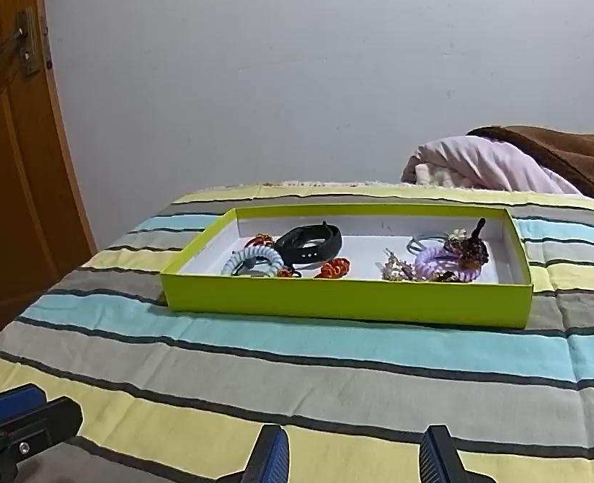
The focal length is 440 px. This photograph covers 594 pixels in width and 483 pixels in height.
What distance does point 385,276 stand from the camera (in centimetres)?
34.8

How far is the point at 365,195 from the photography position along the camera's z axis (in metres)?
0.54

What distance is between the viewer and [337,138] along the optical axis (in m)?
1.45

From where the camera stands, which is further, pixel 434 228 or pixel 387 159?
pixel 387 159

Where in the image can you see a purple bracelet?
(443,258)

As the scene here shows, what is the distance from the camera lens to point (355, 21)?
130.7cm

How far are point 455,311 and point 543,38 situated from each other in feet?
5.29

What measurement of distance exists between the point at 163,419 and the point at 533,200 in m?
0.46

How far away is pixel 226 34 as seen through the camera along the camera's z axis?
1275 mm

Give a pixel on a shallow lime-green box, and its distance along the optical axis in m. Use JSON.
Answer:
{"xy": [346, 301], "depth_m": 0.297}

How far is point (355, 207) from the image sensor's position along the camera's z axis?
1.414 ft

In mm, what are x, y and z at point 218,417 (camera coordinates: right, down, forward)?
(-46, 97, 235)

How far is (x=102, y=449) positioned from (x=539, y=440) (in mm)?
242

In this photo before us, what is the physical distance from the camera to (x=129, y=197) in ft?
4.68

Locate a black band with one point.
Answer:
(311, 242)

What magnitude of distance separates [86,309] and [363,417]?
0.28 m

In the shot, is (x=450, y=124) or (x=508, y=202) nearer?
(x=508, y=202)

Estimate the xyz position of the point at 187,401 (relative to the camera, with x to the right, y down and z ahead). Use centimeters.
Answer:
(-6.8, 9.4, 25.0)

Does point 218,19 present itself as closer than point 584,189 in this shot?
No

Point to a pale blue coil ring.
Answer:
(254, 260)

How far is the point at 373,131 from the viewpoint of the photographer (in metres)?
1.45
